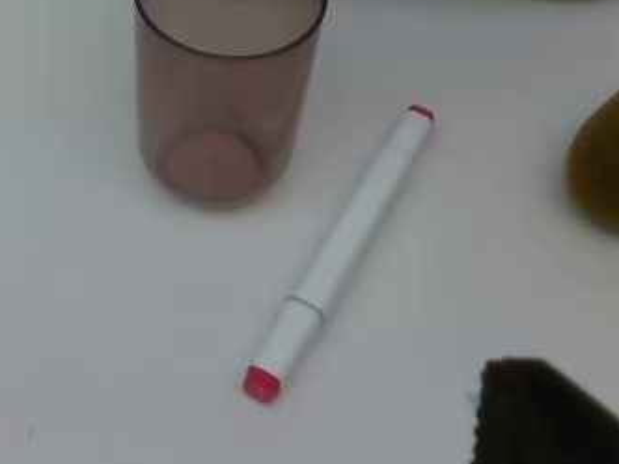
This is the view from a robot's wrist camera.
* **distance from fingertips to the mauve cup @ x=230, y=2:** 12.6 inches
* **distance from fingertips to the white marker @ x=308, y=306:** 12.5 inches
